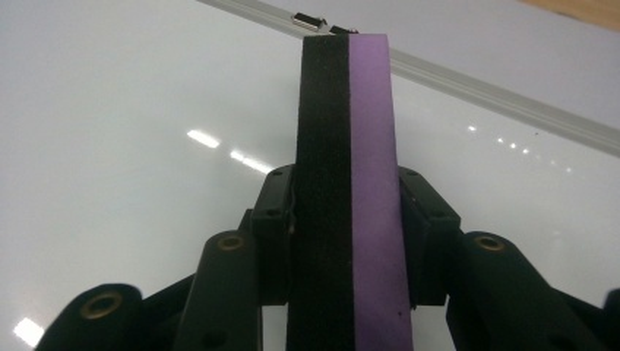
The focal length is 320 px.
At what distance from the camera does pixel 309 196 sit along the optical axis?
0.089 m

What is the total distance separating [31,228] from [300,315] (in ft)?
0.460

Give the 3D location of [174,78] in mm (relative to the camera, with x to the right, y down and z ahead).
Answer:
(-77, -56, 182)

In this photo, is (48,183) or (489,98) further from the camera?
(489,98)

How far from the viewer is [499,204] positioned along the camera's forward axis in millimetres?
152

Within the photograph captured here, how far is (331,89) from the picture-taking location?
0.108 meters

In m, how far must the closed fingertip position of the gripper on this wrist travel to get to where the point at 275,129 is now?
0.069

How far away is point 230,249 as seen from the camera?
0.069 m

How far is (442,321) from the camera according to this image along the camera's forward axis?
0.120m

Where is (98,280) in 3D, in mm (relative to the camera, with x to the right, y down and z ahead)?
(-89, 44, 133)

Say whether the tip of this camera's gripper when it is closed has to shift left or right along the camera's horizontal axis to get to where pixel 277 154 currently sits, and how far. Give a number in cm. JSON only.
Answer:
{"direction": "left", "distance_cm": 2.5}

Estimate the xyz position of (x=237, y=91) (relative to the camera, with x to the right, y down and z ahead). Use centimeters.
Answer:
(-4.0, -4.7, 17.8)

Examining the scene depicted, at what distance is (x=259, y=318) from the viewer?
2.06 inches

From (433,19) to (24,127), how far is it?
0.844ft

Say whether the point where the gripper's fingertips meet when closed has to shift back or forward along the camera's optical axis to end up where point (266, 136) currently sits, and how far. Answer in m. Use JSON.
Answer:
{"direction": "forward", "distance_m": 0.053}

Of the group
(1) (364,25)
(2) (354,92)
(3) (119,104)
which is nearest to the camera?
(2) (354,92)

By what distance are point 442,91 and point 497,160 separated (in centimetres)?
4.9

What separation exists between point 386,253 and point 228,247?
40 millimetres

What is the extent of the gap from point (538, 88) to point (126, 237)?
0.800 ft

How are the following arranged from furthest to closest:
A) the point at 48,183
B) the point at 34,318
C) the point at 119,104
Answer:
1. the point at 119,104
2. the point at 48,183
3. the point at 34,318

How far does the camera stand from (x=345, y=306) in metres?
0.077

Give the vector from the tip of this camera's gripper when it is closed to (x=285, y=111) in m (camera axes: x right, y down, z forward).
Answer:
(-0.022, -0.041, 0.060)

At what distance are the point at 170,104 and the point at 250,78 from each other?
4.7cm

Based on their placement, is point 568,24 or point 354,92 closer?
point 354,92

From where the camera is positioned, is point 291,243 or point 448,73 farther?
point 448,73

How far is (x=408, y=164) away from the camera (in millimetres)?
161

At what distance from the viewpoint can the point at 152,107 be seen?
173 mm
